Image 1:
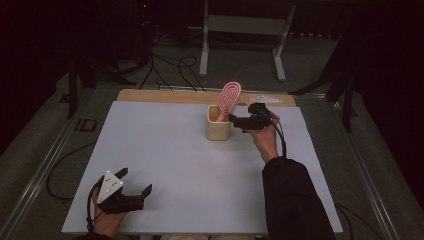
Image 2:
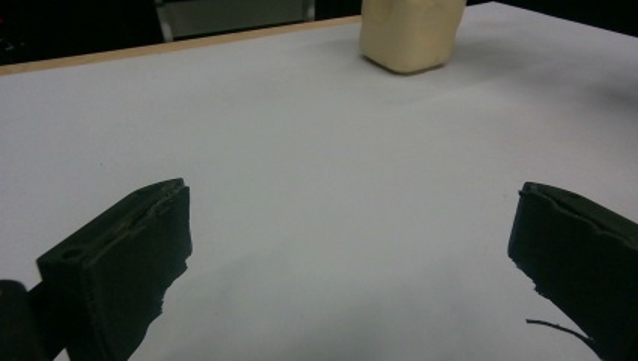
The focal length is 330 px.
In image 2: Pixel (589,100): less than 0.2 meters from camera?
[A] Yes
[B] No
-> [B] No
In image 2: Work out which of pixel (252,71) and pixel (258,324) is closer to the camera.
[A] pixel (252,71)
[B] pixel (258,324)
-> [B] pixel (258,324)
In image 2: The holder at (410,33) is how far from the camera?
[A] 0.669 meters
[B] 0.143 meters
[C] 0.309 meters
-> [C] 0.309 meters
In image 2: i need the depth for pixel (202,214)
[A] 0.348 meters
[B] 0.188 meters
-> [B] 0.188 meters
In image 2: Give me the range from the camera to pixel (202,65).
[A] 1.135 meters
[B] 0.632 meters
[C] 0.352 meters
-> [C] 0.352 meters
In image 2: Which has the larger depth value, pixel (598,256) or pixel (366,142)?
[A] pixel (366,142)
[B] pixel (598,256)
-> [A] pixel (366,142)
